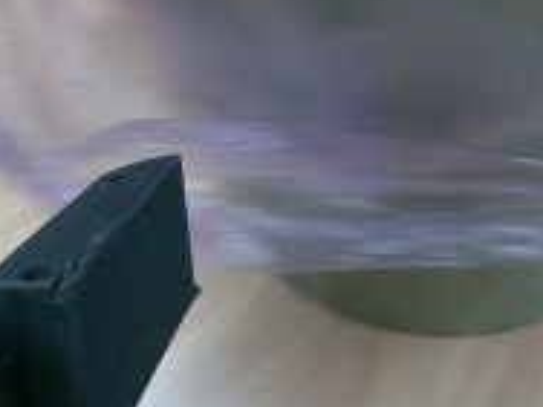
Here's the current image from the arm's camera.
Okay, the spot at (x=122, y=298) versus the spot at (x=189, y=391): which one's closer to the camera?
The spot at (x=122, y=298)
How far away from the viewer does the spot at (x=64, y=379) sit (cm)?
Approximately 7.4 cm
quick q: the spot at (x=137, y=318) farther from cam than the spot at (x=278, y=368)? (yes/no)
No
